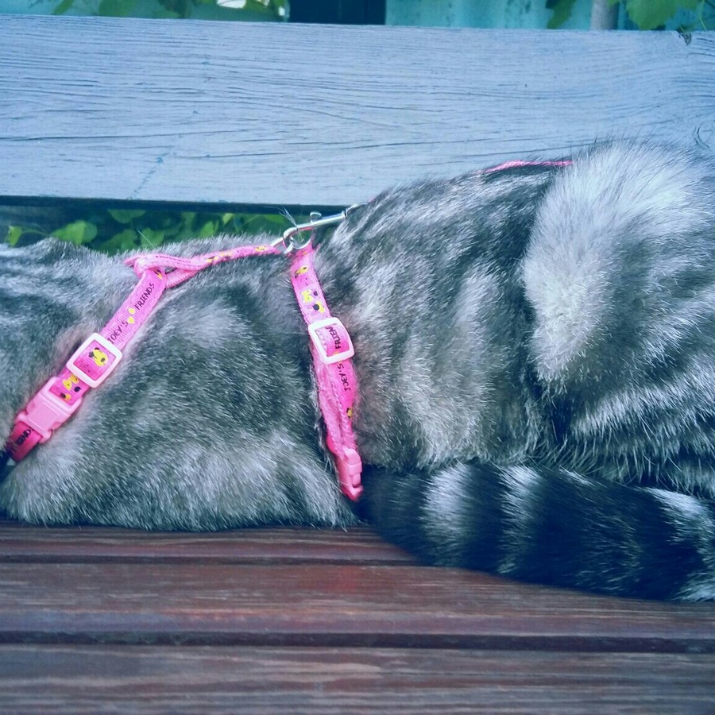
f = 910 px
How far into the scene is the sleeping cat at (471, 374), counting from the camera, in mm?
Roughly 316 millimeters.
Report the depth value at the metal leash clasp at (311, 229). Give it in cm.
Roughly 38.0 centimeters.
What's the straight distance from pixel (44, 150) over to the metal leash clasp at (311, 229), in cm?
Roughly 13.7 centimeters.
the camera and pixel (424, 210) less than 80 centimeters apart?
Yes.
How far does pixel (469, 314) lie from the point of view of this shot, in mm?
Roughly 320 millimeters.
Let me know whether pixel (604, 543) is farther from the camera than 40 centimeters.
No.
